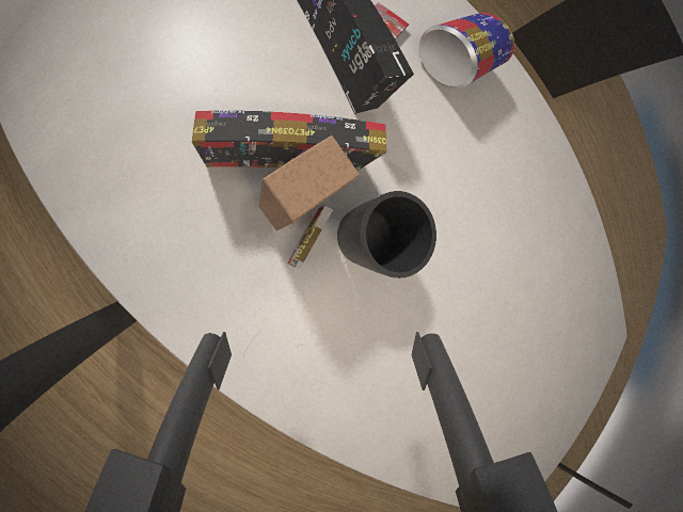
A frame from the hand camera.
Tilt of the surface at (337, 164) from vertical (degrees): 90
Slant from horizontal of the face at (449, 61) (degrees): 90
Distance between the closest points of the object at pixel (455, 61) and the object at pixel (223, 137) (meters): 0.136
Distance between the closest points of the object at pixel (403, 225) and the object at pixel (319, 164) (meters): 0.023
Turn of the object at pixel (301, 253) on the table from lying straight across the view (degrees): 60
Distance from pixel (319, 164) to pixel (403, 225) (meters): 0.121
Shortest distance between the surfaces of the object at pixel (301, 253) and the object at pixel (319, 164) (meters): 0.005
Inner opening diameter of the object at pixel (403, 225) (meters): 0.053
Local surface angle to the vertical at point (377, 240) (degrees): 90
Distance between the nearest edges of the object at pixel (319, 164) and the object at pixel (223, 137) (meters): 0.009
